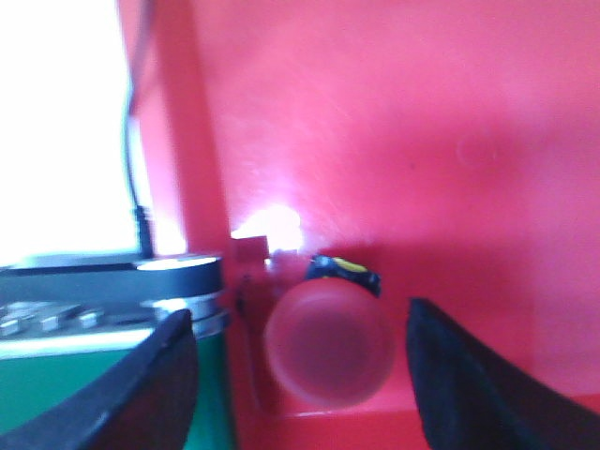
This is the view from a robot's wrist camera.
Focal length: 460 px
[request] Depth estimate for the point at (406, 432), please.
[reply] 19.4 cm
[request] How far does the camera sit from the point at (22, 339)?
[reply] 14.8 cm
[request] What's the distance from my viewpoint to the point at (297, 360)?
[reply] 12.9 cm
[request] Depth estimate for the point at (42, 184), please.
[reply] 21.9 cm
[request] I want to know how far the point at (42, 184) is from the point at (443, 154).
[reply] 18.4 cm
